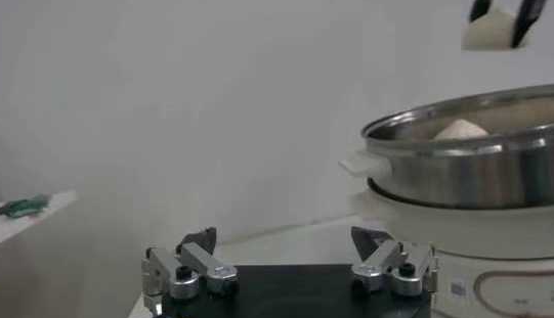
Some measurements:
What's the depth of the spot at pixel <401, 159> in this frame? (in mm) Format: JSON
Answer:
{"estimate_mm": 373}
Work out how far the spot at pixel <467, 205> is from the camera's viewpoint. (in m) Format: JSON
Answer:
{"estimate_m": 0.338}
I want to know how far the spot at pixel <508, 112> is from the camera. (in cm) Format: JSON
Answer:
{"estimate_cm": 51.7}
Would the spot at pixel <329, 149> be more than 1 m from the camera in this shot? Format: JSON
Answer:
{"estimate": false}
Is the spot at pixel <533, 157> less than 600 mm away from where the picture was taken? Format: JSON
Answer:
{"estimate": true}
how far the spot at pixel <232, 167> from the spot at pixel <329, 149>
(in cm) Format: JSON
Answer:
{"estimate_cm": 21.0}
